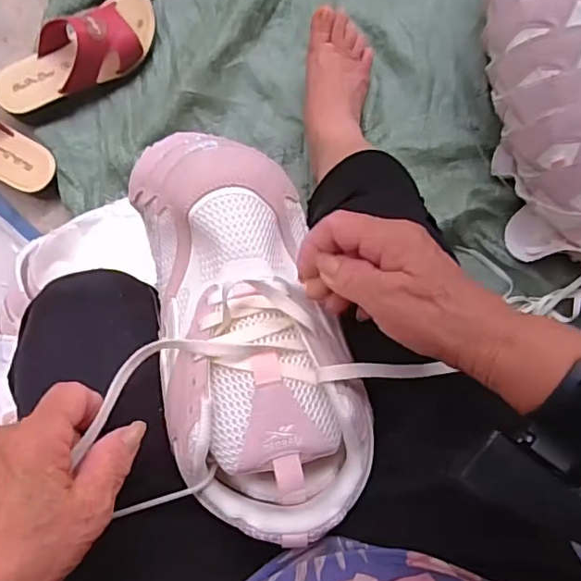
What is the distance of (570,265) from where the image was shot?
2.393 ft

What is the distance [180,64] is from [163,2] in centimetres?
10.3

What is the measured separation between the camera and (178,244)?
35.8 cm

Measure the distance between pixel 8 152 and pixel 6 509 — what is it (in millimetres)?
617

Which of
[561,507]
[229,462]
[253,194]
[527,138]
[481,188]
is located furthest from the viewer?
[481,188]

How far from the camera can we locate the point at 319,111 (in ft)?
2.32

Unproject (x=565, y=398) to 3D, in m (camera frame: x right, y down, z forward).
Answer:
(0.127, 0.050, 0.245)

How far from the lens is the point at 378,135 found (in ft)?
2.44

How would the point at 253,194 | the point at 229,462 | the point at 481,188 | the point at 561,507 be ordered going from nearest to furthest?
1. the point at 561,507
2. the point at 229,462
3. the point at 253,194
4. the point at 481,188

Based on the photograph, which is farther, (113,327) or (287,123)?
(287,123)

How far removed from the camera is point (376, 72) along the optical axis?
774 mm

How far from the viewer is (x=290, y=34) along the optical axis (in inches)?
31.24

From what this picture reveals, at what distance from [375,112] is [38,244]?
1.447 feet

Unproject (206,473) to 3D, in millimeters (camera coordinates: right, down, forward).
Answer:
(-50, 110, 320)

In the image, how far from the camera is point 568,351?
0.851 ft

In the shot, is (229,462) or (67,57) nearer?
(229,462)

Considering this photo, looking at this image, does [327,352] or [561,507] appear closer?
[561,507]

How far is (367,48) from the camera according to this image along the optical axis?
2.435ft

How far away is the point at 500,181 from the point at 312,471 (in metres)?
0.54

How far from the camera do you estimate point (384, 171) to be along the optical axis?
545 mm

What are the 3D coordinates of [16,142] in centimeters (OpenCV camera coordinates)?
(-34.5, -18.1, 74.9)

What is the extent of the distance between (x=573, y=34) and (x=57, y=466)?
2.148ft

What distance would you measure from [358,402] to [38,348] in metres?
0.21
